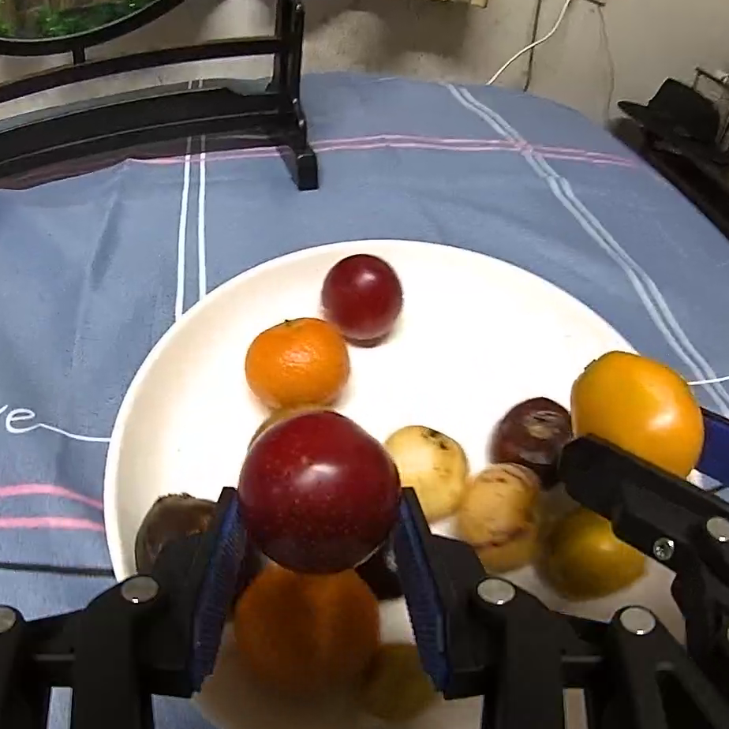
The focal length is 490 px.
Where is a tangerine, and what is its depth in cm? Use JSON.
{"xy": [297, 362], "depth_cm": 19.1}
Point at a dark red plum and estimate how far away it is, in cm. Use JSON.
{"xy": [317, 491], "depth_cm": 9.7}
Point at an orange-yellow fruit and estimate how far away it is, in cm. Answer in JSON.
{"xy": [635, 412], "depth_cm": 10.0}
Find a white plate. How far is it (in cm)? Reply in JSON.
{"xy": [481, 357], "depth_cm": 24.4}
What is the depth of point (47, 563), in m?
0.166
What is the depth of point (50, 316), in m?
0.251
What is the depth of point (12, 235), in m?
0.303
